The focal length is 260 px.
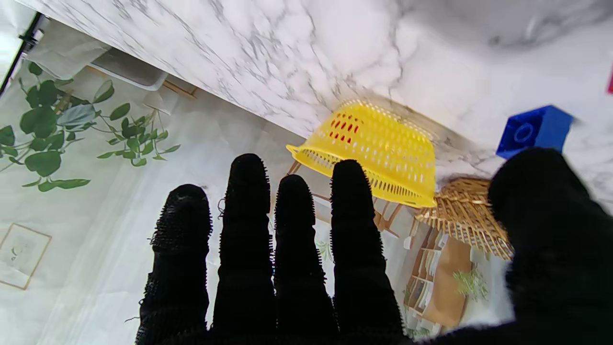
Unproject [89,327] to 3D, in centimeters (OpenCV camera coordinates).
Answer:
(-49.0, 35.5, 60.0)

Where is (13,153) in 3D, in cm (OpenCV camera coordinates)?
(-66.8, -5.1, 59.8)

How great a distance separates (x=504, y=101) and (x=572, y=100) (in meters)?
0.036

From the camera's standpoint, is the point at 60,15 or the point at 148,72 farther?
the point at 148,72

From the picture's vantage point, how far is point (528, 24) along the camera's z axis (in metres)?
0.124

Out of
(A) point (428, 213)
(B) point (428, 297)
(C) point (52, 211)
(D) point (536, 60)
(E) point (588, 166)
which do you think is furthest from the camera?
(B) point (428, 297)

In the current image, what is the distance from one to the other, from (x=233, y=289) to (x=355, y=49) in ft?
0.610

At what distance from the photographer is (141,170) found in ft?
2.178

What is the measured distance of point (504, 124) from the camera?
212 mm

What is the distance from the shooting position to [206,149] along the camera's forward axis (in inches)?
28.20

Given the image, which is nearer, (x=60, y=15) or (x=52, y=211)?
(x=60, y=15)

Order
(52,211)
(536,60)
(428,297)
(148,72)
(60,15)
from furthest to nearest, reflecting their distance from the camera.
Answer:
(428,297) → (148,72) → (52,211) → (60,15) → (536,60)

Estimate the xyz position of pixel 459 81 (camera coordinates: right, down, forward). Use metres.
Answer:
(0.114, -0.067, 0.184)

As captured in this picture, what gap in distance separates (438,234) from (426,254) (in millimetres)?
96

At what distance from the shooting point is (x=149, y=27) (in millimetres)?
319

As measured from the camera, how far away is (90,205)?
24.62 inches

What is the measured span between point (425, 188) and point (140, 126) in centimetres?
69.4

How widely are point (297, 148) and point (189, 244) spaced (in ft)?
0.703

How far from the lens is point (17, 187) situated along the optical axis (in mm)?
591

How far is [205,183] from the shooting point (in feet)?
2.316

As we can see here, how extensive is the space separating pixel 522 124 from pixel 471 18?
0.313 feet

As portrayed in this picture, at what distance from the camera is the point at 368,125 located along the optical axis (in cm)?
26.1

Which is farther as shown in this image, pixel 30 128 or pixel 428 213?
pixel 30 128
